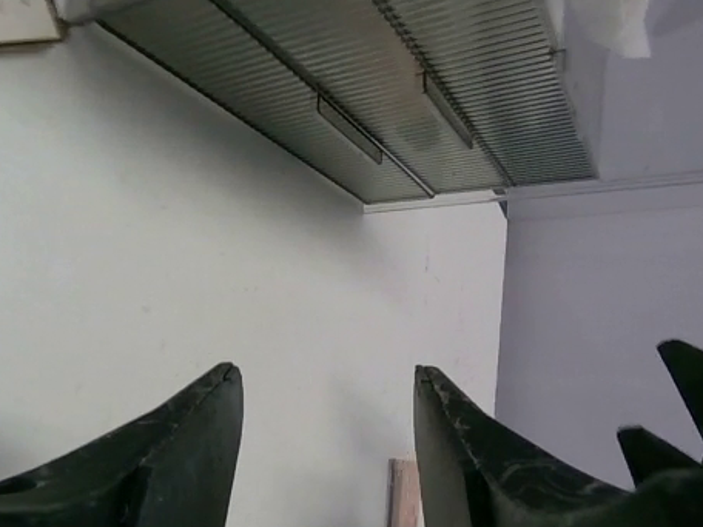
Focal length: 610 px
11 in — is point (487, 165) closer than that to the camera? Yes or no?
No.
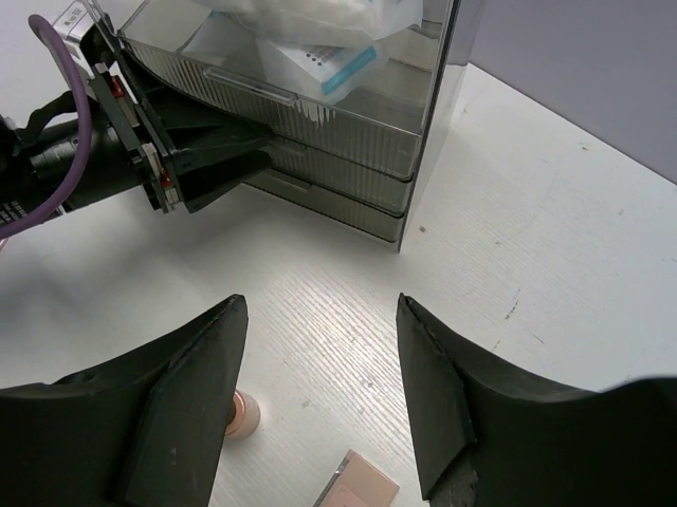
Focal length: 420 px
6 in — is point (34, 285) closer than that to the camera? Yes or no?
No.
